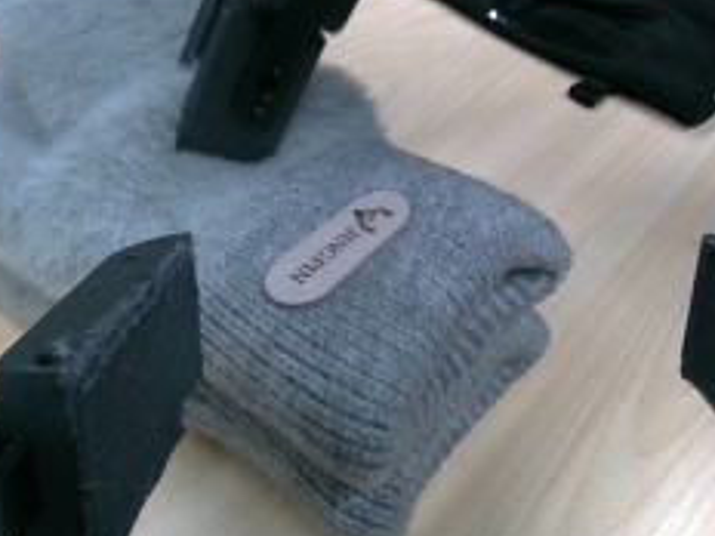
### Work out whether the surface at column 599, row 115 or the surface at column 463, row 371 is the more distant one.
That's the surface at column 599, row 115.

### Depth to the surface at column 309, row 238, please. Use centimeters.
Maybe 14.6cm.

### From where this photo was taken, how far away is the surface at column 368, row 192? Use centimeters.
15.3cm or so.

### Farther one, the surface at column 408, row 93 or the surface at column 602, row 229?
That would be the surface at column 408, row 93.

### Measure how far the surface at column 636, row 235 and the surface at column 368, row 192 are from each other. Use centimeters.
It's about 13.0cm.

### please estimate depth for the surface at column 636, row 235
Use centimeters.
Roughly 23.8cm.

